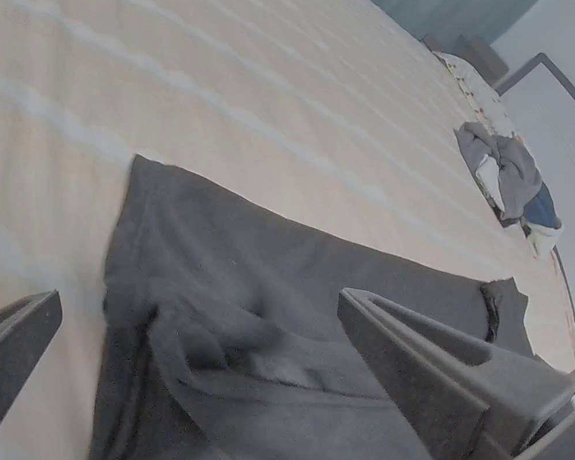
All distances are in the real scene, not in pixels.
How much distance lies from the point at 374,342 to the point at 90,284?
10.6cm

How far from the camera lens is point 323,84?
0.319m

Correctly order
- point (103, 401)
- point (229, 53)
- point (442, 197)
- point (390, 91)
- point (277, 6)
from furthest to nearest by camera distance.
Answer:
1. point (390, 91)
2. point (442, 197)
3. point (277, 6)
4. point (229, 53)
5. point (103, 401)

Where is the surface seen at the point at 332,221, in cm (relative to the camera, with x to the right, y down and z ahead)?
(3.3, -0.6, 23.1)

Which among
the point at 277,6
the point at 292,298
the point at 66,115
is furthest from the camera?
the point at 277,6

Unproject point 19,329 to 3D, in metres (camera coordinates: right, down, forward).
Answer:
(-0.067, 0.032, 0.060)

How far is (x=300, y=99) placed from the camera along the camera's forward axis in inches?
10.70

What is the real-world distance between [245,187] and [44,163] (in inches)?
4.60

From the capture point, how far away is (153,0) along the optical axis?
0.193 metres

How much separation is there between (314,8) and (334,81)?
233mm

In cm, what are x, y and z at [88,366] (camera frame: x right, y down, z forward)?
(-7.1, 5.8, 9.8)

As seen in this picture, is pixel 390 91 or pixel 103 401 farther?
pixel 390 91

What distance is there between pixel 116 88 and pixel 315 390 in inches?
8.21

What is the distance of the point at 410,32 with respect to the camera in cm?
143.6

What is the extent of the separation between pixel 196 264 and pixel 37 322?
7.9 centimetres

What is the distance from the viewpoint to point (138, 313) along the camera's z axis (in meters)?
0.117

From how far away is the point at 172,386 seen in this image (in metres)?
0.115

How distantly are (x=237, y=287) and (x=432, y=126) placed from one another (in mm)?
546

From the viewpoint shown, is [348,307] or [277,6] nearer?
[348,307]

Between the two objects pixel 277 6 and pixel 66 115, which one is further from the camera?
pixel 277 6

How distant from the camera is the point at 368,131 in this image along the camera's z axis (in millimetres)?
340

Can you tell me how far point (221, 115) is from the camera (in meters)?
0.195

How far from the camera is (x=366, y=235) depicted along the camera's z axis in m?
0.254
